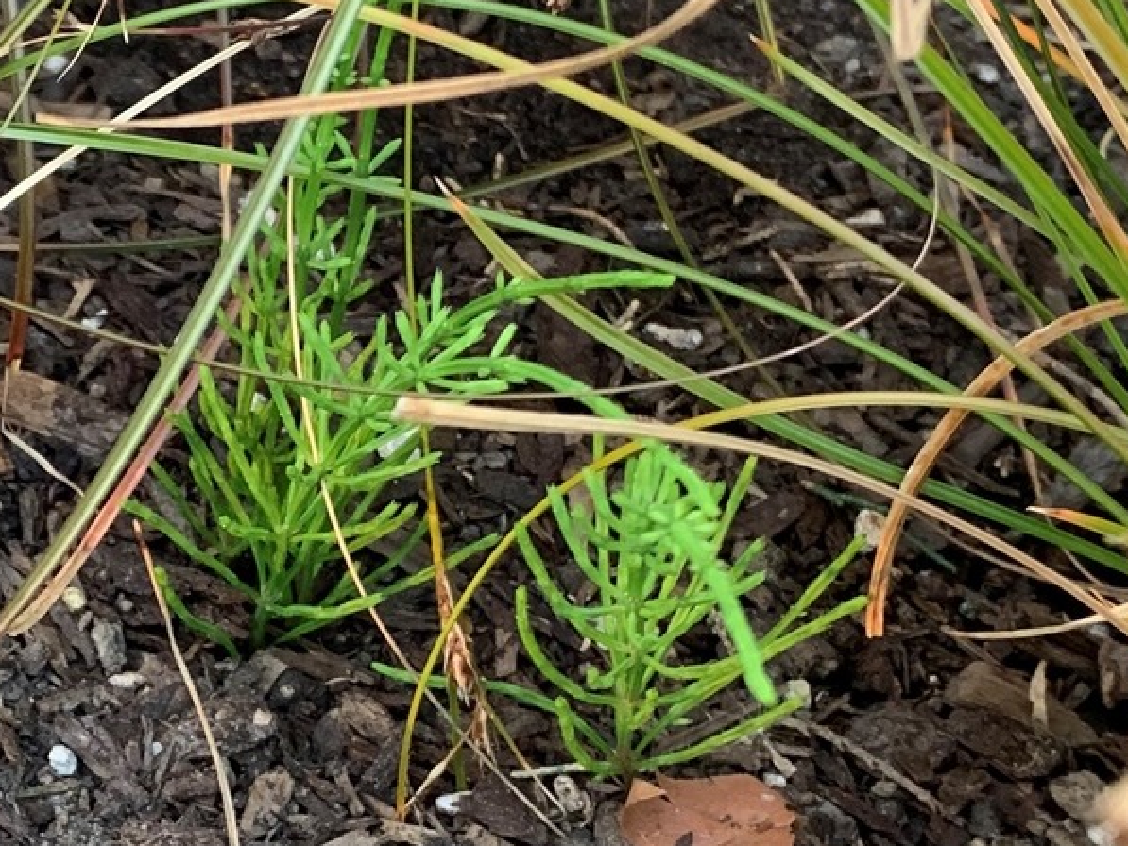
the green sprout near x=660, y=616 z-depth (inches) = 23.9
estimated depth of the brown fallen leaf near x=709, y=826 (inches) = 25.5
the point at x=346, y=418 range from camera (inches) = 24.0
